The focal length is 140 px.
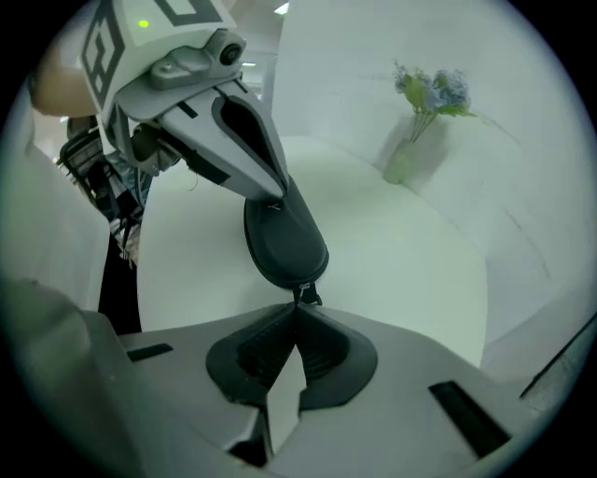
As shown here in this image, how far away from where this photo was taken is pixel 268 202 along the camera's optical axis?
0.384 ft

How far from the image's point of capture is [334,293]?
0.455 feet

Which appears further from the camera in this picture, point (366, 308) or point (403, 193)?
point (403, 193)

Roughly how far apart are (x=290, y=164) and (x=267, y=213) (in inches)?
10.30

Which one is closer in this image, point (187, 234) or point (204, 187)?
point (187, 234)

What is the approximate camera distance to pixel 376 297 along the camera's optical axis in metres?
0.14

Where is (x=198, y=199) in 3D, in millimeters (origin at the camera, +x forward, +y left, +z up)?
(202, 166, 61)

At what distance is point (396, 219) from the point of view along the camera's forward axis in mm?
237

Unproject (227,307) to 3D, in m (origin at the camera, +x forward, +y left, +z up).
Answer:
(0.115, 0.066, -0.067)

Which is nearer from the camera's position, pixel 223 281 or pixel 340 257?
pixel 223 281

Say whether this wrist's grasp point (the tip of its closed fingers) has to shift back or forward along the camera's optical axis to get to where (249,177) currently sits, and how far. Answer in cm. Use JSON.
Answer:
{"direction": "back", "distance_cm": 1.9}

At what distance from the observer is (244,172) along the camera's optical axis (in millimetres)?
84

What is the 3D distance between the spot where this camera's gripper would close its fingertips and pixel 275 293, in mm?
28

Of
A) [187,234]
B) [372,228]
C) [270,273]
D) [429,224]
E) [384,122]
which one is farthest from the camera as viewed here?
[384,122]

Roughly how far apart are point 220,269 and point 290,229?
0.09 m

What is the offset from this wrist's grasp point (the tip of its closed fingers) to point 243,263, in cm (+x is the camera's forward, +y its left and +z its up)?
(4.0, 5.2, 2.3)

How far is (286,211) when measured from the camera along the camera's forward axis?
0.12 metres

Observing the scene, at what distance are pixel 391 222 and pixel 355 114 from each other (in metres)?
0.42

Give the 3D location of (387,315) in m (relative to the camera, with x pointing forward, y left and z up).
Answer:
(0.125, -0.097, -0.086)

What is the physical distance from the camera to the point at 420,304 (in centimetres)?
13.2

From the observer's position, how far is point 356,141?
0.42 m

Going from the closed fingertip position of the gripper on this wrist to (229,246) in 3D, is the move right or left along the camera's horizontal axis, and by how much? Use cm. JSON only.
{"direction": "left", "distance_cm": 7.5}

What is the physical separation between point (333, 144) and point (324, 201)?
1.357ft

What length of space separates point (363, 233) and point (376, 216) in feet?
0.21

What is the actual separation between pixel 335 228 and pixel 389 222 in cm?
11.5

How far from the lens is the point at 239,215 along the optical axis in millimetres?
193

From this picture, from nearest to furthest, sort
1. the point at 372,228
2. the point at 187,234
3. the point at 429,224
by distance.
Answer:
the point at 187,234, the point at 372,228, the point at 429,224
